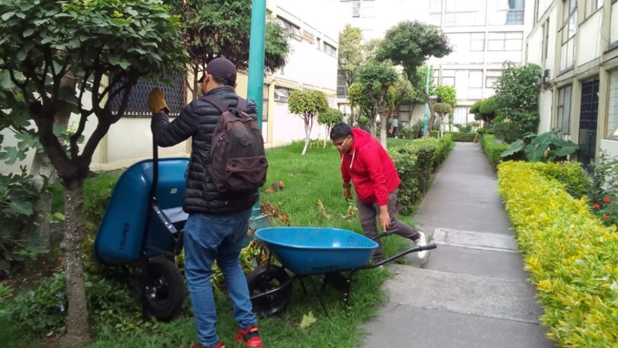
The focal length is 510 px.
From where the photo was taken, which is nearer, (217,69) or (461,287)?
(217,69)

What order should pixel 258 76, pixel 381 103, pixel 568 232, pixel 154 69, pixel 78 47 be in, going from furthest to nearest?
pixel 381 103, pixel 258 76, pixel 568 232, pixel 154 69, pixel 78 47

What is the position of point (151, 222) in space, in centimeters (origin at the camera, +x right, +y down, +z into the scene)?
(-113, 35, 363)

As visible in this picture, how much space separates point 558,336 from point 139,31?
2.97 metres

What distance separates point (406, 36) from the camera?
20672 millimetres

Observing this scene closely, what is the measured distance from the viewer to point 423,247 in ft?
13.5

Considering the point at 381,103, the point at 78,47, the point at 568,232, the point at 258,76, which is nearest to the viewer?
the point at 78,47

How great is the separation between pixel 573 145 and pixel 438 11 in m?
34.1

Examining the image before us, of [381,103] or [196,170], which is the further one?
[381,103]

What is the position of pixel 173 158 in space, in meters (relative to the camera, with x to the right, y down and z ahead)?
(-1.03, -0.11, 3.83)

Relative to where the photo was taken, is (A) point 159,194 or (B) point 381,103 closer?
(A) point 159,194

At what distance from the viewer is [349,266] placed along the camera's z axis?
3.68m

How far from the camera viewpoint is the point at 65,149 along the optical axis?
3.76m

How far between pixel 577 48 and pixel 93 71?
12629 mm

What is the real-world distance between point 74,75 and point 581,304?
11.6ft

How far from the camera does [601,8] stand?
10.6 meters

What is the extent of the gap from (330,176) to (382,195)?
5.81m

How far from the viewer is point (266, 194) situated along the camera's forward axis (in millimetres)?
8156

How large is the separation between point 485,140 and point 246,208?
17.7 metres

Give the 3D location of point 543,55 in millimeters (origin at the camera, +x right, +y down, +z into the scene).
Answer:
(8363, -4210, 18000)

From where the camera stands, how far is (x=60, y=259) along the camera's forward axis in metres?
4.93

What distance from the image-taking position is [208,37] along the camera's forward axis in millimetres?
7844

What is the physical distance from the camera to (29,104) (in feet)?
10.3
